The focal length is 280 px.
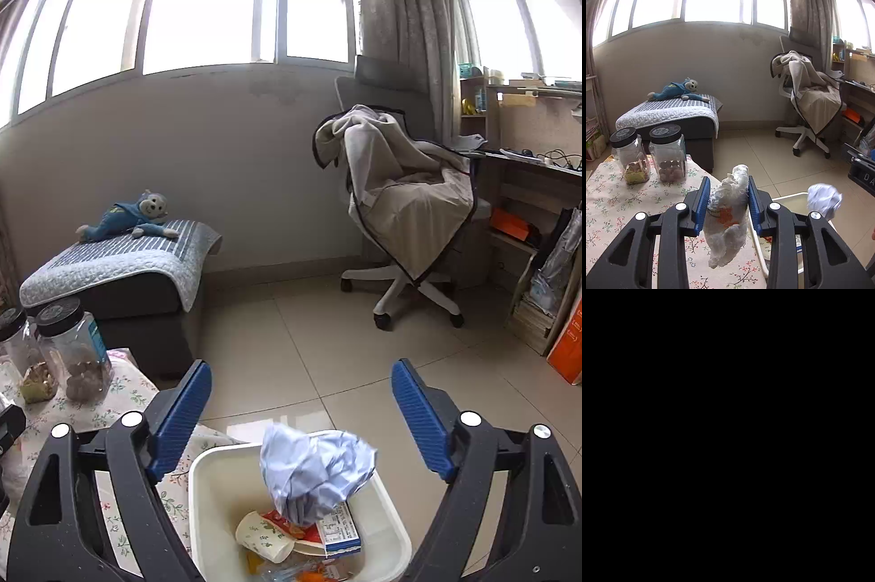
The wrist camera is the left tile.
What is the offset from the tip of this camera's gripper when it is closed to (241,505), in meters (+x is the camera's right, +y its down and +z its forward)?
(-0.090, 0.306, 0.212)

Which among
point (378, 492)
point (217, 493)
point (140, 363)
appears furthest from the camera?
point (140, 363)

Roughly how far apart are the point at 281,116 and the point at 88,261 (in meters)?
0.94

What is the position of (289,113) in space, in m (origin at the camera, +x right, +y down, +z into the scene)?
(-0.013, -0.770, 1.028)

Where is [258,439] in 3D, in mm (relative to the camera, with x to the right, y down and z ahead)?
(-81, 352, 591)

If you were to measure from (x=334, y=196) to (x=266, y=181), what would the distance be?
33.4 centimetres

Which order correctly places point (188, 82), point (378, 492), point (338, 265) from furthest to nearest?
point (338, 265)
point (188, 82)
point (378, 492)

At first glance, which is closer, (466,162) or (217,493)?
(217,493)

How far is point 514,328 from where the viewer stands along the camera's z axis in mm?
858

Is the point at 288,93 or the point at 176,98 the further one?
the point at 288,93

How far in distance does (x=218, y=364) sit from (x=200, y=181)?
75.1 centimetres

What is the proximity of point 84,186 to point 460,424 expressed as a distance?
1375mm

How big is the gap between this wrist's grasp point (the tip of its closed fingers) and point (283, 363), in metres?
0.73

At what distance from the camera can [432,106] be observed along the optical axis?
97.8 centimetres

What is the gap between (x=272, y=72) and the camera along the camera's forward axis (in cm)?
92.6

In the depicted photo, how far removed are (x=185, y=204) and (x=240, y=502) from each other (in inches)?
43.04

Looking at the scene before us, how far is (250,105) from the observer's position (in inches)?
38.24

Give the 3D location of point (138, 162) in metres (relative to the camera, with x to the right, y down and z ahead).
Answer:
(-0.649, -0.541, 0.948)

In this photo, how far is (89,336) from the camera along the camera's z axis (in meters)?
0.35

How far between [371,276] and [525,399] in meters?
0.82

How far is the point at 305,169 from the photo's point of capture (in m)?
1.16

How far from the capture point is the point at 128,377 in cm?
41.6

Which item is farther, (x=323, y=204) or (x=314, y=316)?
(x=323, y=204)

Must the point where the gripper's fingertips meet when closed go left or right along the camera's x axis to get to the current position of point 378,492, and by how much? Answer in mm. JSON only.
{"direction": "right", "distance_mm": 88}

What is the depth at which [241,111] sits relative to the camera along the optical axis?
3.205ft

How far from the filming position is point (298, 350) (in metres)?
0.88

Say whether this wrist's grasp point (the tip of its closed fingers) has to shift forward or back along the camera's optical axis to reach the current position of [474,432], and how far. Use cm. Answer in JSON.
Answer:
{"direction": "back", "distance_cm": 6.7}
